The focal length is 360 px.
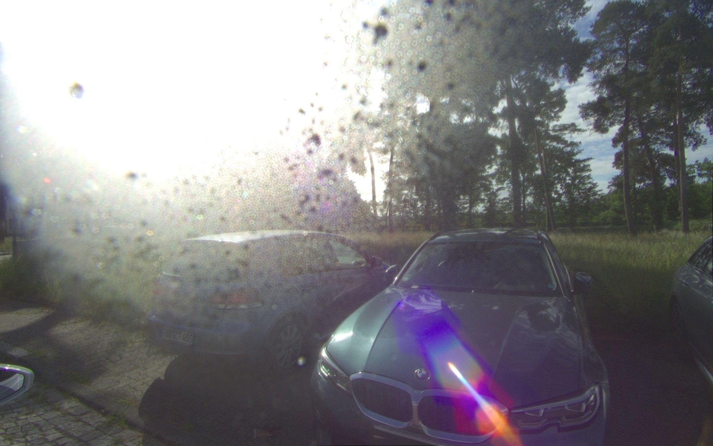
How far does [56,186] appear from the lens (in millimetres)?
65259

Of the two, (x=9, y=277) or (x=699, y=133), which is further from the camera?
(x=699, y=133)

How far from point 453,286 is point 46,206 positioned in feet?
283

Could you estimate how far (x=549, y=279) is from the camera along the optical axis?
12.6ft

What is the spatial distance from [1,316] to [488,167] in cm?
1027

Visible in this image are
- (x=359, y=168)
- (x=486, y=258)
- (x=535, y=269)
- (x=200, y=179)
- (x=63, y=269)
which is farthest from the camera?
(x=200, y=179)

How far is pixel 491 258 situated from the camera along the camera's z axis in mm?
3468

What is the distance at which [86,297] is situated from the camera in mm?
6490

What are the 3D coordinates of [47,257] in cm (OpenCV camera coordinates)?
(-809, 69, 953)

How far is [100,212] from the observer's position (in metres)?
57.4

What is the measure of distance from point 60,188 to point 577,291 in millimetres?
82399

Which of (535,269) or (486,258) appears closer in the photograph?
(486,258)

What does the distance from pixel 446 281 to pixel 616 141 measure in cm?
4969

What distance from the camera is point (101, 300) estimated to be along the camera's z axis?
6.17 meters

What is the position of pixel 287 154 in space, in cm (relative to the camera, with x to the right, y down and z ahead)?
(-428, -448, 2242)

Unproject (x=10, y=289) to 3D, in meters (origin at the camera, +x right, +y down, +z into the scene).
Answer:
(-7.94, 1.31, 8.36)

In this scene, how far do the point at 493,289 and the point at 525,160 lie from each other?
7.23m

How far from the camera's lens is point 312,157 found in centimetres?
2291

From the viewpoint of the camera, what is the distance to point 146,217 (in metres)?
50.7

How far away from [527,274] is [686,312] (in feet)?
5.68

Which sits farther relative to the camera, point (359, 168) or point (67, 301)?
point (359, 168)

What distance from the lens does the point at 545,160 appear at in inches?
1770

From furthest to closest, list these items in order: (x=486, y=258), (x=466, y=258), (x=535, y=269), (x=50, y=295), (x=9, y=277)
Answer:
(x=9, y=277) > (x=50, y=295) > (x=466, y=258) > (x=535, y=269) > (x=486, y=258)
